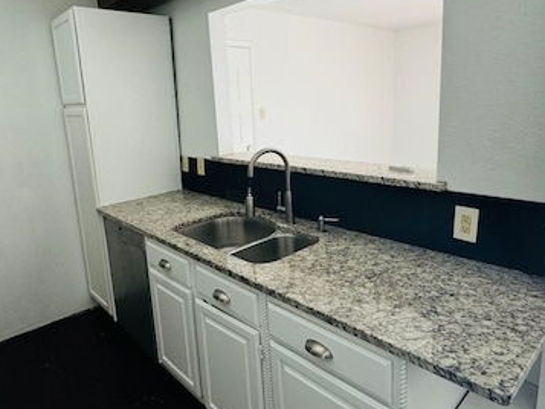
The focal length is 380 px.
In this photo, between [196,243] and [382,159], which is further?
[382,159]

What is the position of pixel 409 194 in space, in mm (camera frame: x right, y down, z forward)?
(557, -45, 1585)

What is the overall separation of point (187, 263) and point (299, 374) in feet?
2.29

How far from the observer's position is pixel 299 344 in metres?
1.29

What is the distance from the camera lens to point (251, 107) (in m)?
3.85

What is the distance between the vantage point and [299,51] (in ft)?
13.6

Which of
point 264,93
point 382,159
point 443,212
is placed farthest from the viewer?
point 382,159

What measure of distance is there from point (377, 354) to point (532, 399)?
0.67 m

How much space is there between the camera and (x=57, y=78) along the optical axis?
2.49 meters

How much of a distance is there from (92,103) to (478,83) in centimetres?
203

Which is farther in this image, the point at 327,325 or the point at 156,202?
the point at 156,202

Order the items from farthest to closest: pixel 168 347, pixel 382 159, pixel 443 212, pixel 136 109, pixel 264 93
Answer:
pixel 382 159 → pixel 264 93 → pixel 136 109 → pixel 168 347 → pixel 443 212

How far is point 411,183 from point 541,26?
641 millimetres

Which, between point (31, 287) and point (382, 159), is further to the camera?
point (382, 159)

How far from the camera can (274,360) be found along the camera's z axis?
141 cm

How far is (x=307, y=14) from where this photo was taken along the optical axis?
13.1 ft

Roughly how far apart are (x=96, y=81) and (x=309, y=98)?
2.65 m

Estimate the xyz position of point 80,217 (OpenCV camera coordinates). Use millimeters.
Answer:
(-1383, 87, 2725)

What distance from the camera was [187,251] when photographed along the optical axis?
5.49 feet

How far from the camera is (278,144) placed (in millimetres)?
4195

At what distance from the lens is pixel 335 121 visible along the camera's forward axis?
4.76m

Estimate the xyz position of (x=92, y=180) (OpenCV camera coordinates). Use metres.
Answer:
(-1.15, -0.16, 2.41)

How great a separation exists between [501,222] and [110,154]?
2128mm
